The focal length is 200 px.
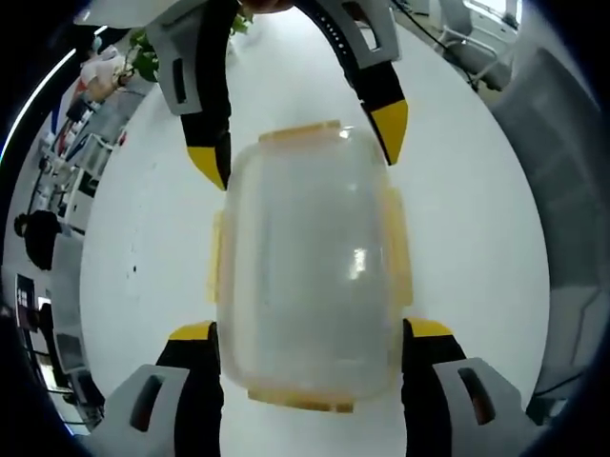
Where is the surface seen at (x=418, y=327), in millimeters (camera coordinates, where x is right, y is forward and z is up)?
(56, 85, -51)

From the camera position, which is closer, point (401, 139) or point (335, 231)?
point (401, 139)

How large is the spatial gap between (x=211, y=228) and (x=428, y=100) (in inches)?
12.82

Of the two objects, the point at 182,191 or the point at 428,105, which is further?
the point at 182,191

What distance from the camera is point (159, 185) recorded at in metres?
0.276

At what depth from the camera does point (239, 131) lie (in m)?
0.254

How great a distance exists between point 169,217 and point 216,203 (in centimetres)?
9.6

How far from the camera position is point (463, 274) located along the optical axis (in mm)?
139

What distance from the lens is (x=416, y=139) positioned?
186 mm

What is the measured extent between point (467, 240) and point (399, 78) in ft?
0.822

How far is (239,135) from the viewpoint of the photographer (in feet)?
0.823

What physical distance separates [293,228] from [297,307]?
0.219 feet

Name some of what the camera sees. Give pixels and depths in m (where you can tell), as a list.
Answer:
- white table (144,286): 0.222 m
- grey chair (562,190)
- clear plastic container (310,267)
- green plant (144,61)

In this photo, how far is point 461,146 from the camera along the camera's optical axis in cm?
17.1

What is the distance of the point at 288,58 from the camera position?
30.6cm

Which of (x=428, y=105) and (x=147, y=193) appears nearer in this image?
(x=428, y=105)

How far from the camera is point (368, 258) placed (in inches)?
6.00

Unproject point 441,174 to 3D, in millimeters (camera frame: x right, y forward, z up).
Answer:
(133, 169, 55)
